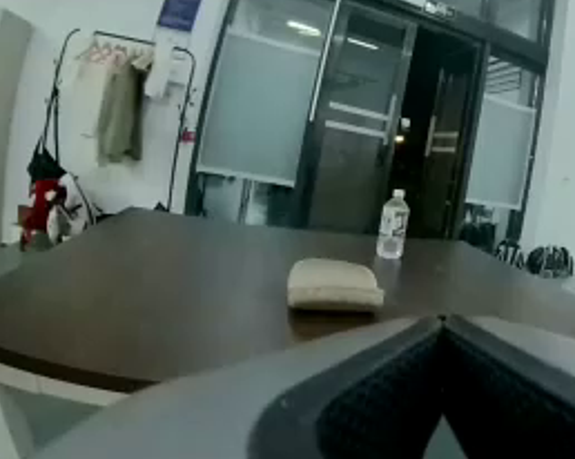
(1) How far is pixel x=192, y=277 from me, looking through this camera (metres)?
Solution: 0.71
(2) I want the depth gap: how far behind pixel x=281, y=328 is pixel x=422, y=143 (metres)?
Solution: 2.82
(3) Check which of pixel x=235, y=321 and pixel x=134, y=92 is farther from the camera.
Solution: pixel x=134, y=92
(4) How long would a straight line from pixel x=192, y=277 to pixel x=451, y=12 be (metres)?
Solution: 3.33
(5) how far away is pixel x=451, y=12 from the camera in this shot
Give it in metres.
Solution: 2.56
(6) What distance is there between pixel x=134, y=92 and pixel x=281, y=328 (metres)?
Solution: 2.34
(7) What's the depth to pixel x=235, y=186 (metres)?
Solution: 3.22
